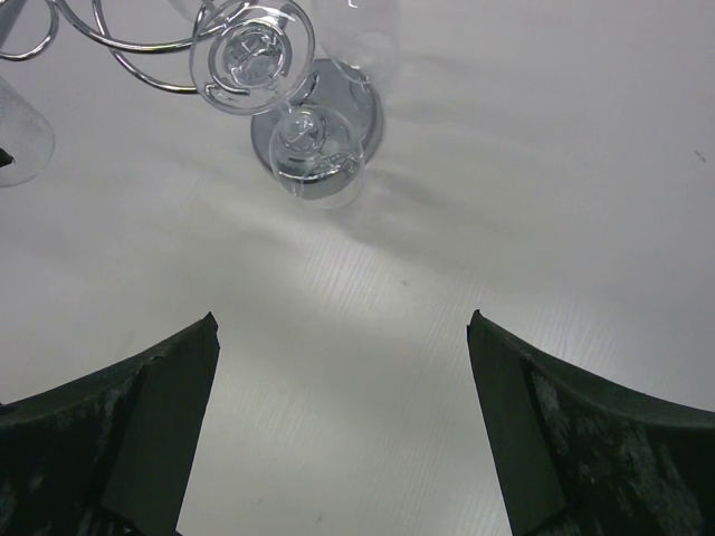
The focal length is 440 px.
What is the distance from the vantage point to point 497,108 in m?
0.436

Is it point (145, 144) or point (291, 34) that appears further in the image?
point (145, 144)

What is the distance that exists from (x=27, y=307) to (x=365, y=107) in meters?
0.477

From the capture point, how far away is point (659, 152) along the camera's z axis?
1.282ft

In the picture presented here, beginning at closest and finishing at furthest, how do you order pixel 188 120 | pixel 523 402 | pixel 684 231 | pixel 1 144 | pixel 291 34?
pixel 523 402
pixel 291 34
pixel 684 231
pixel 188 120
pixel 1 144

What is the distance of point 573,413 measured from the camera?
0.076 metres

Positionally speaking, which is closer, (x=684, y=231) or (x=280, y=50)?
(x=280, y=50)

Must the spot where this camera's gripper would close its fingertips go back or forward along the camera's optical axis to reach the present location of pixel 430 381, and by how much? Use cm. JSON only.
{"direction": "forward", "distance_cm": 25.3}

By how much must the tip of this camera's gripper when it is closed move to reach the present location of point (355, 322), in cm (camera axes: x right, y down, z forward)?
(0.1, 3.1, 28.1)

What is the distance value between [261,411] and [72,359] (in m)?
0.250

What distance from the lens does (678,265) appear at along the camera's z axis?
370 millimetres

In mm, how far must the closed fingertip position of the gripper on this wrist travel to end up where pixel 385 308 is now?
278

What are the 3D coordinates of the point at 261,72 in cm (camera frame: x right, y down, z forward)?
(-5.3, -10.7, 23.6)

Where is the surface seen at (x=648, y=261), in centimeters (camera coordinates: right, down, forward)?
(24.9, -0.7, 37.6)

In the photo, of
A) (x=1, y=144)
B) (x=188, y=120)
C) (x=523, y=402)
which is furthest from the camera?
(x=1, y=144)

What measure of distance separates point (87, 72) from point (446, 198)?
519 millimetres

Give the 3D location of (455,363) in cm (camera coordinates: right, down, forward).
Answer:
(8.6, 8.5, 40.0)

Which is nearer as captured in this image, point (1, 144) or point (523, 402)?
point (523, 402)

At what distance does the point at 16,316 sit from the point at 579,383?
2.139 ft

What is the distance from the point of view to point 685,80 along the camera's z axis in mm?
397

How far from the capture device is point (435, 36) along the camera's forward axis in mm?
470

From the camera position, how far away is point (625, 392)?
0.084 meters

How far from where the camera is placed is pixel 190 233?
497 millimetres

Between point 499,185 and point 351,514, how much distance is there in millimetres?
336

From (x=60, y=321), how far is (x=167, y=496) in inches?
20.27

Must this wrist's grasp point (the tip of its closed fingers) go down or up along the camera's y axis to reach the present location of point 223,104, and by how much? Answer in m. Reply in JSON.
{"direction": "up", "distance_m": 0.108}

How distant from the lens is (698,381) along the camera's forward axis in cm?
35.0
